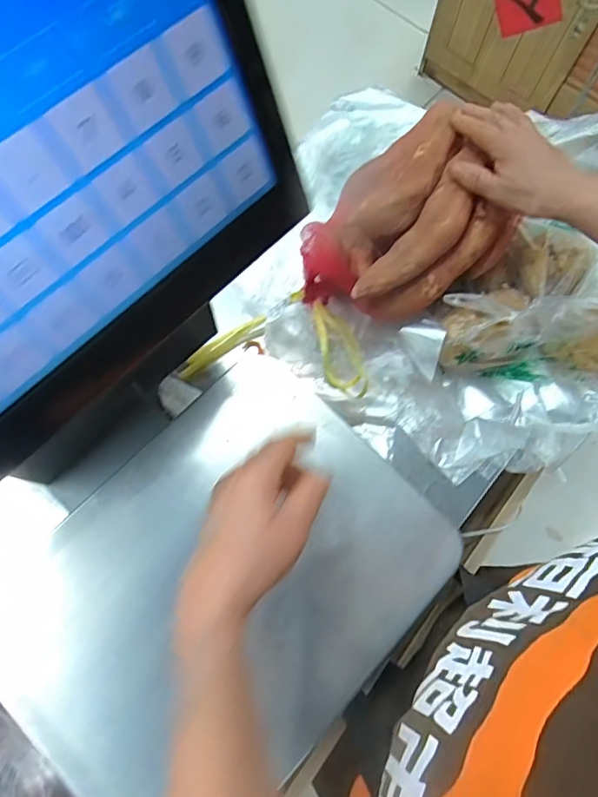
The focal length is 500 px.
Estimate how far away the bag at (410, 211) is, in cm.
53.0
